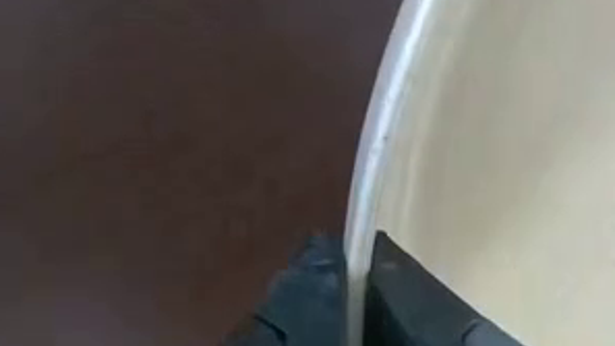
Is point (404, 286) nearer the camera than point (40, 90), or is it the reverse?
point (404, 286)

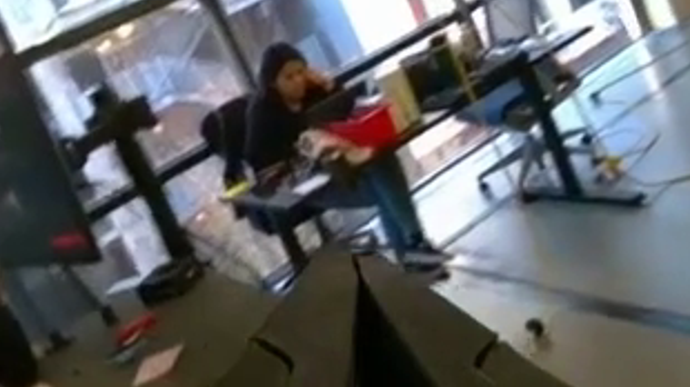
Is point (484, 10) nearer the camera than point (408, 316), or is it the reverse?
point (408, 316)

